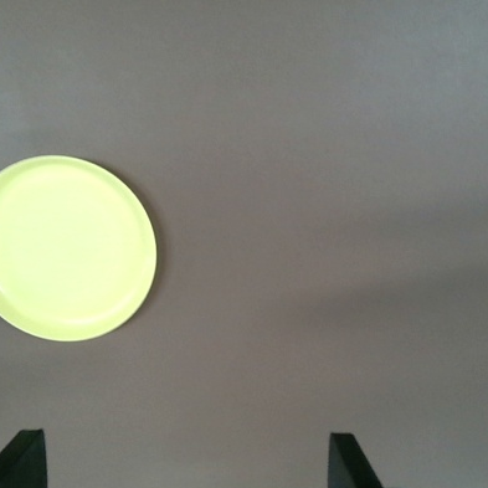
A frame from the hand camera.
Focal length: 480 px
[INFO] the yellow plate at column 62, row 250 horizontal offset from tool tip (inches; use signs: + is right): -5.8
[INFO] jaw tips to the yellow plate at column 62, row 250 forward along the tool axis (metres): 0.328
